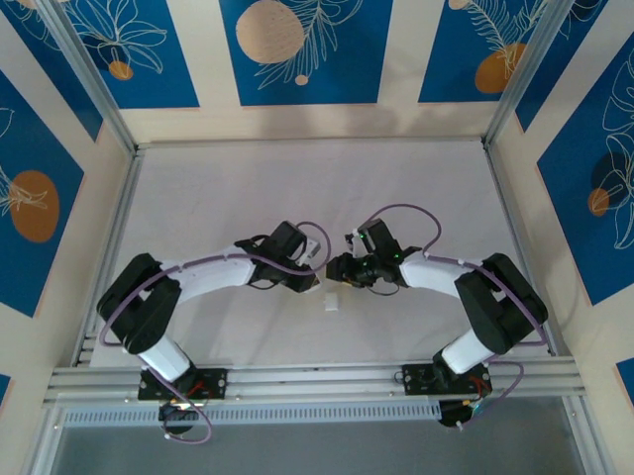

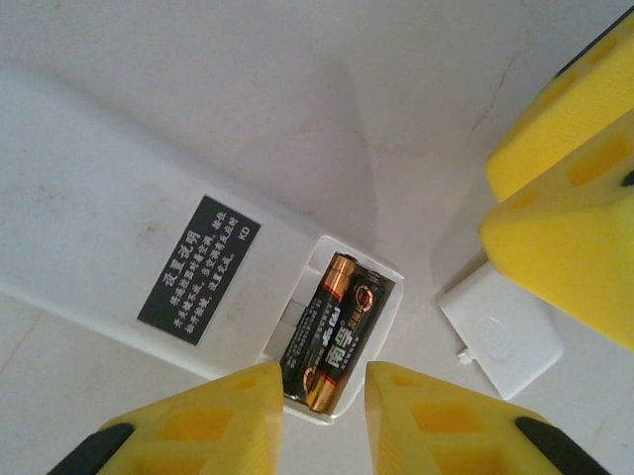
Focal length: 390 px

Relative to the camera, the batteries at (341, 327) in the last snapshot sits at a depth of 117mm.
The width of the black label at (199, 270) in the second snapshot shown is 17mm.
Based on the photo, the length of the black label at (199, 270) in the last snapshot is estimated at 37mm.
